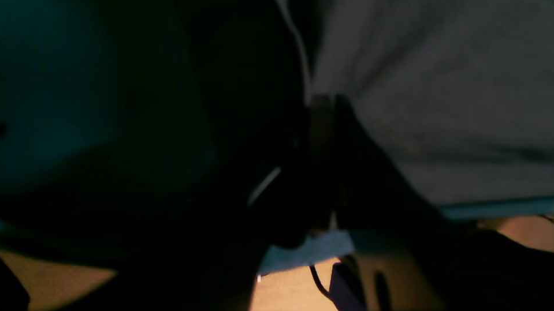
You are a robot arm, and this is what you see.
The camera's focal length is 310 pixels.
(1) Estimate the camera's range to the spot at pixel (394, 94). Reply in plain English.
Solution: The depth is 15.0 cm.
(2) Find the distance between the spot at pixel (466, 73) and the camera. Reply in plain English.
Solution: It's 15.4 cm away.
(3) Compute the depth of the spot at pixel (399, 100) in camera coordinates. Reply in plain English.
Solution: 15.1 cm from the camera.
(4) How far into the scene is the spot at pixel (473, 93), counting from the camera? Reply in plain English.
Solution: I'd say 15.6 cm.
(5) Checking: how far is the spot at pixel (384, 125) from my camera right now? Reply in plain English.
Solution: I'd estimate 15.1 cm.
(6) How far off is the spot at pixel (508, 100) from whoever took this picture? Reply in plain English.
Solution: Its depth is about 15.9 cm.
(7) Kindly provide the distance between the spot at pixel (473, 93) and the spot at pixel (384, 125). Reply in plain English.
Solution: Somewhere around 5.6 cm.
